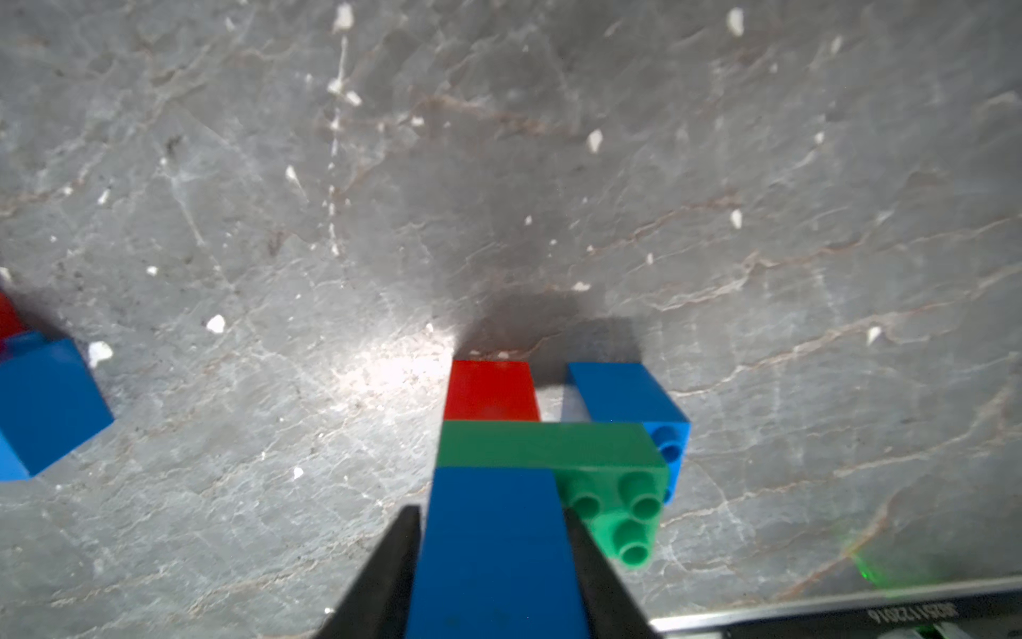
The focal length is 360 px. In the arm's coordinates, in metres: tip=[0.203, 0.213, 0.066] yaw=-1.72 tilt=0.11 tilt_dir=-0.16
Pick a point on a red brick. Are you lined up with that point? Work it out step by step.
Red brick: pixel (489, 390)
Going straight down, the gripper lands at: (494, 394)
Error right in the picture ≈ -0.001 m
Error up in the picture ≈ 0.016 m
Picture right, in the arm's axes = (cos(yaw), sin(yaw)) = (cos(-1.72), sin(-1.72)) = (-0.149, -0.989)
Picture up, in the arm's axes = (-sin(yaw), cos(yaw)) = (0.989, -0.149)
Move = error right × picture right + error up × picture up = -0.001 × (-0.149, -0.989) + 0.016 × (0.989, -0.149) = (0.016, -0.001) m
Target = tip + move = (0.203, 0.213) + (0.016, -0.001) = (0.219, 0.212) m
Length of the move = √(0.016² + (-0.001)²) = 0.016 m
Lined up (within 0.02 m)? 0.016 < 0.02, so yes
